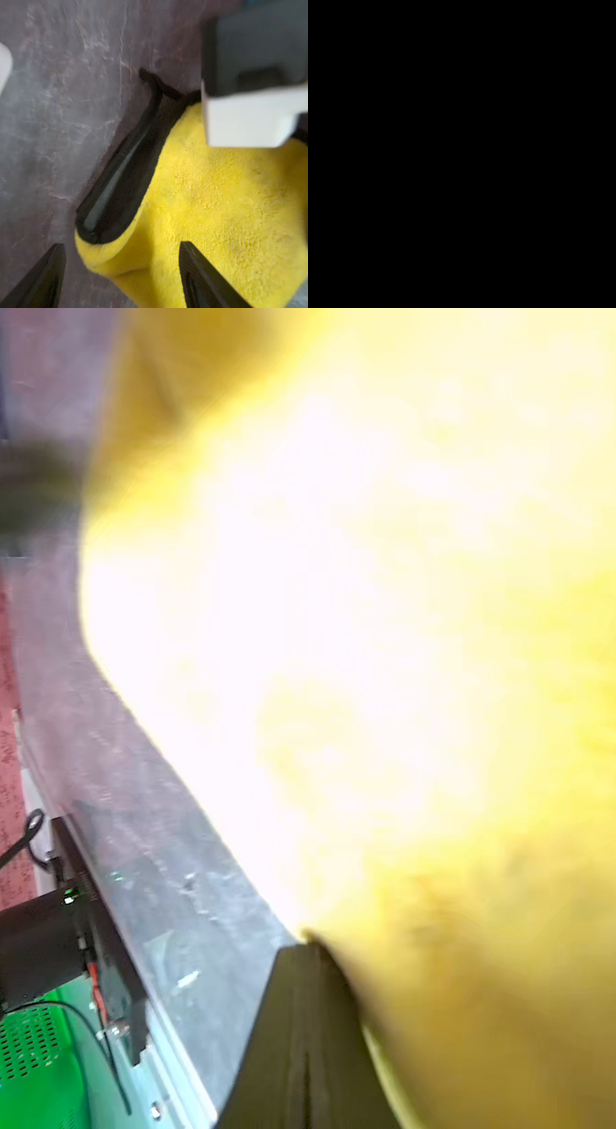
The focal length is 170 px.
The range from the camera to the dishcloth near (224, 202) is 14.0 cm.
The scene depth at the point at (137, 112) is 16.1 cm.
The distance between the camera and the point at (145, 217) comes out to 13.7 cm.
Relative to the camera, the point at (156, 107) sits at a depth of 15.8 cm.
Measured from the camera, the point at (144, 166) is 14.6 cm away.
Of the point at (255, 188) and the point at (99, 106), nearest the camera position is the point at (255, 188).
The distance between the camera and the point at (70, 237) comes out to 15.5 cm.
